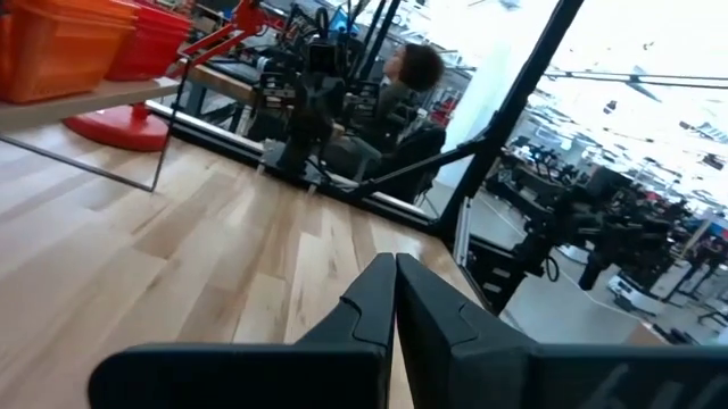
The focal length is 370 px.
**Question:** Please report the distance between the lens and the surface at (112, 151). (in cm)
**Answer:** 53.5 centimetres

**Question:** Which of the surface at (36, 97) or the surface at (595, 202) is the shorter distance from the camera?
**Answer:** the surface at (36, 97)

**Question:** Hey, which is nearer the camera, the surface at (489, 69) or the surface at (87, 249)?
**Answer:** the surface at (87, 249)

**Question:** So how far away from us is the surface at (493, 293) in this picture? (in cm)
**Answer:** 88.8 centimetres

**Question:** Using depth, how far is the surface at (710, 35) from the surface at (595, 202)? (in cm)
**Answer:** 461.5 centimetres

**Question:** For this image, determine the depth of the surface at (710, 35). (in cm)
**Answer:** 376.5 centimetres

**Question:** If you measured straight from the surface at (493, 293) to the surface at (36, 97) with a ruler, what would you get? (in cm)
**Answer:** 88.1 centimetres

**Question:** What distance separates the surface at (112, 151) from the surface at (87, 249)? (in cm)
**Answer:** 25.5 centimetres

